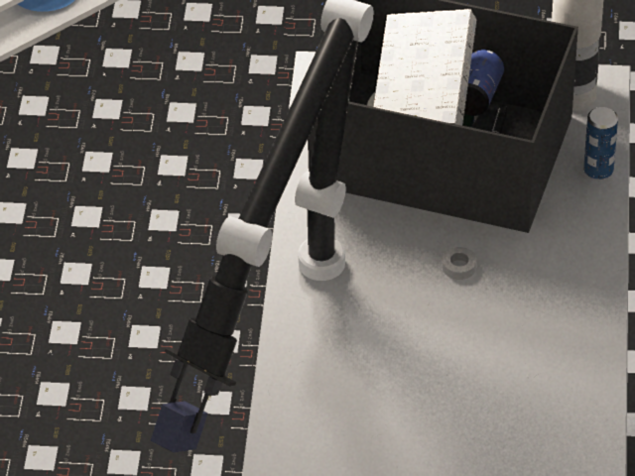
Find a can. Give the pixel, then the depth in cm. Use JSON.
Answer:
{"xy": [482, 81], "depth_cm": 489.3}

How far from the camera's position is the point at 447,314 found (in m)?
4.77

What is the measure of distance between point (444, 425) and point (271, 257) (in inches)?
18.68

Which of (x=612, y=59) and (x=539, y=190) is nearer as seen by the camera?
(x=539, y=190)

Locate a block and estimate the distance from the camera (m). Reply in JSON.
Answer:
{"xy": [178, 426], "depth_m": 4.375}

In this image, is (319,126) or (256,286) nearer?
(319,126)

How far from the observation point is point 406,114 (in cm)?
478.3

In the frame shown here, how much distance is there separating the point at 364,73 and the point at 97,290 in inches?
37.94

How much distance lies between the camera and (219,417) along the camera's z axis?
5612 mm

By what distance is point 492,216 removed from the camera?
4.89 metres

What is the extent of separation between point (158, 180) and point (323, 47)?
1.60 m

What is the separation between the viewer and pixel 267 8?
21.117 feet

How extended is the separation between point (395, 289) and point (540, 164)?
33.1 cm

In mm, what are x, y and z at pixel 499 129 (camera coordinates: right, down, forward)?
(324, -193, 5032)

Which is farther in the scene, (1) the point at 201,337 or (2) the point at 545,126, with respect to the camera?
(2) the point at 545,126

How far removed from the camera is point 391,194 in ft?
16.18

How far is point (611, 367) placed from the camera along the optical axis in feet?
15.35

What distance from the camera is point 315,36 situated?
637.0cm

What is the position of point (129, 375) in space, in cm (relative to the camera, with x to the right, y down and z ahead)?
(-37.8, 27.6, 569.2)
